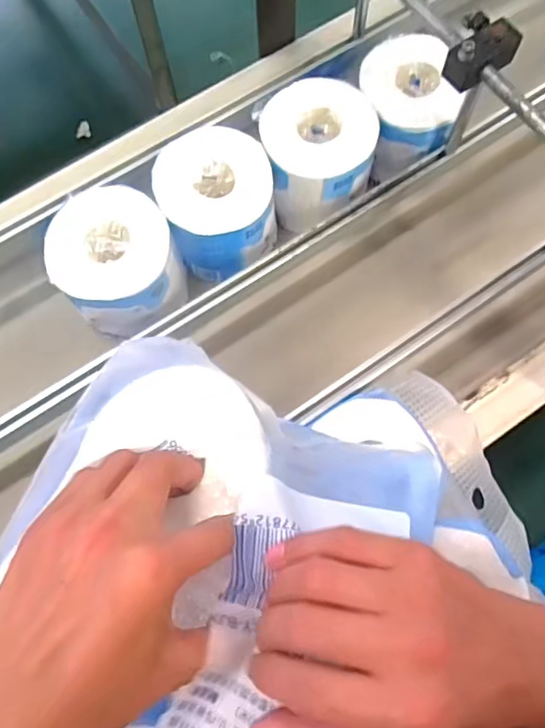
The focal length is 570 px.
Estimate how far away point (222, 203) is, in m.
0.522
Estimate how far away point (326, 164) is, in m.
0.528
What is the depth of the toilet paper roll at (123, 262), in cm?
55.4
